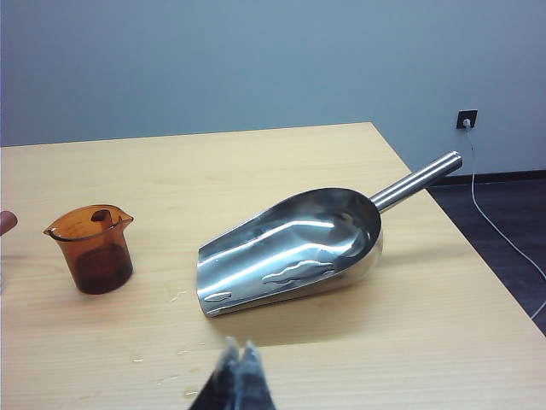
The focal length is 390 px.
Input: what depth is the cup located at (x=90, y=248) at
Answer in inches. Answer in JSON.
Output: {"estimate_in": 12.9}
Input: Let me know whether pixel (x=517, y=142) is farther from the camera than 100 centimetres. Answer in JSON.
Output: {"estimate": true}
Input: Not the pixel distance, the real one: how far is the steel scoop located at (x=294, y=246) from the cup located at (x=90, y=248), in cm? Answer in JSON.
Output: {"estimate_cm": 17.5}
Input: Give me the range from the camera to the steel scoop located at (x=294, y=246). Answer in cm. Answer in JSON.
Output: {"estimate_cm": 35.9}
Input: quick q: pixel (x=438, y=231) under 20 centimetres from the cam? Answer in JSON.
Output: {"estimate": false}
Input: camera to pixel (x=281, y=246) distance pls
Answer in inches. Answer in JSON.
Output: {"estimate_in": 14.1}
